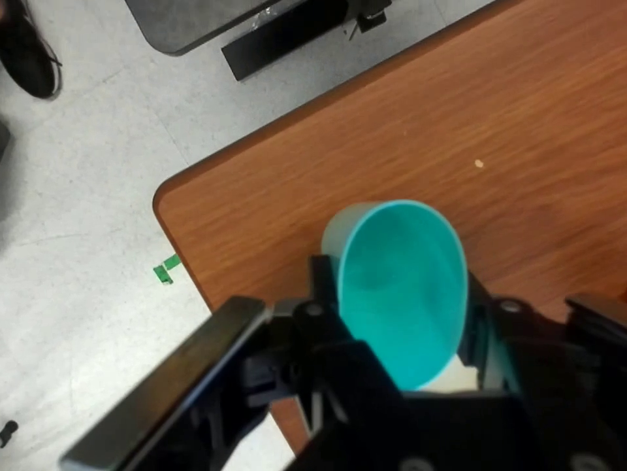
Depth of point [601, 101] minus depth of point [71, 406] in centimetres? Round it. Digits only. -85
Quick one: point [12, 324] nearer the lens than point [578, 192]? No.
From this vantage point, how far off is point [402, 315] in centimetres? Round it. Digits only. 19
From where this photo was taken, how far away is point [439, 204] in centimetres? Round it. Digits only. 29
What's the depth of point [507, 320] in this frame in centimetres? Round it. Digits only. 12
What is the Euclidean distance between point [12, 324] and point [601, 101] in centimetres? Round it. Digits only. 121
